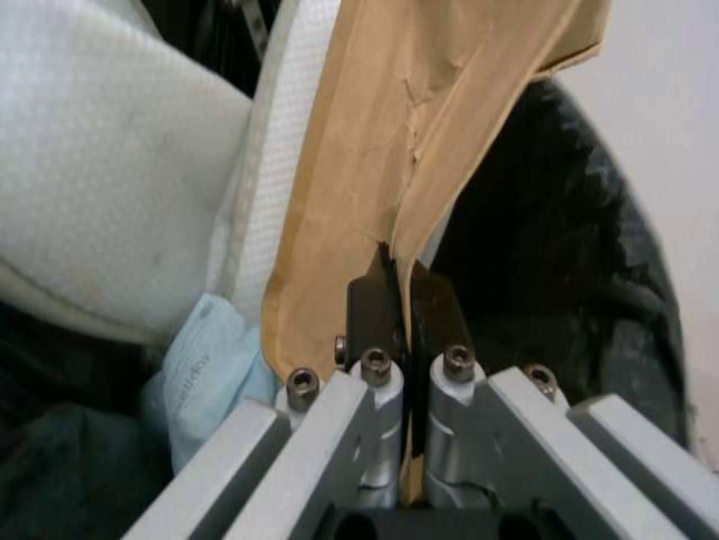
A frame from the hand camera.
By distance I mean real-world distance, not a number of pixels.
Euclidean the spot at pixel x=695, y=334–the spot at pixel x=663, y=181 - 198 millimeters
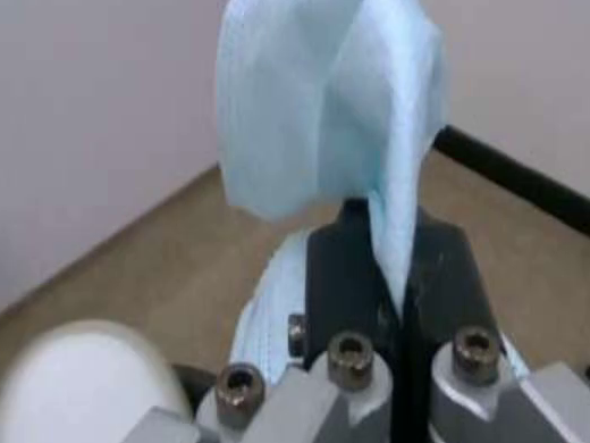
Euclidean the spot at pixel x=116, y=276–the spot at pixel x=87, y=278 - 43 millimeters
